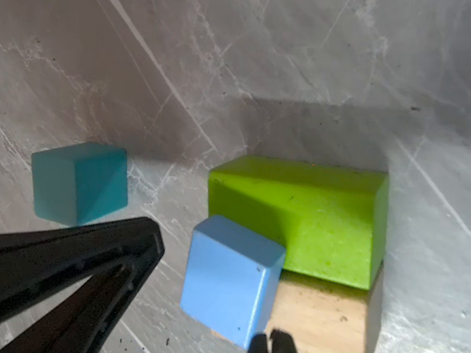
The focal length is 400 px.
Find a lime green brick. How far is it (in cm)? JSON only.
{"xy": [317, 208], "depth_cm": 12.7}
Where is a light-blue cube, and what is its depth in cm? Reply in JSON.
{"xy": [235, 262], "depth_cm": 12.5}
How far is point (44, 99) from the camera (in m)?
0.222
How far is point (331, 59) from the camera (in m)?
0.150
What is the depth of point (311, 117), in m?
0.156
